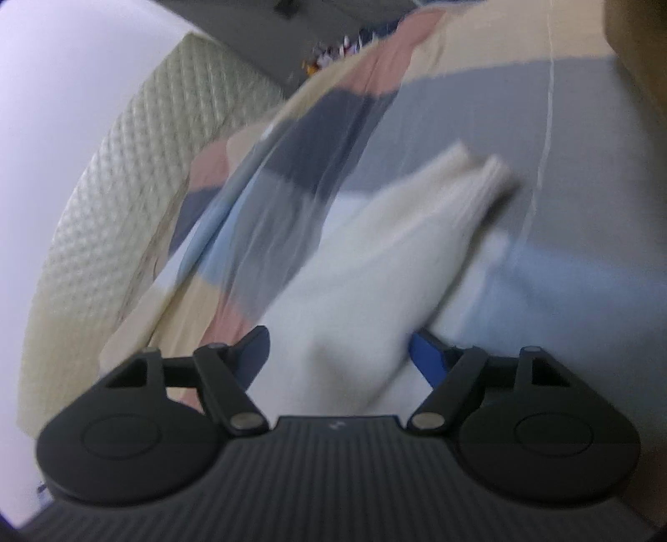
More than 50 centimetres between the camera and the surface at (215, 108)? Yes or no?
Yes.
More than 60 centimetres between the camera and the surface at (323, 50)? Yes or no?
Yes.
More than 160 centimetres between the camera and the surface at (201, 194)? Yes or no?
No.
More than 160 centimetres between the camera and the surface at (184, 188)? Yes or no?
No.
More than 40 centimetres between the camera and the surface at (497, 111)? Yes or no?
No.
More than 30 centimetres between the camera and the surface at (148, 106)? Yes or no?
Yes.
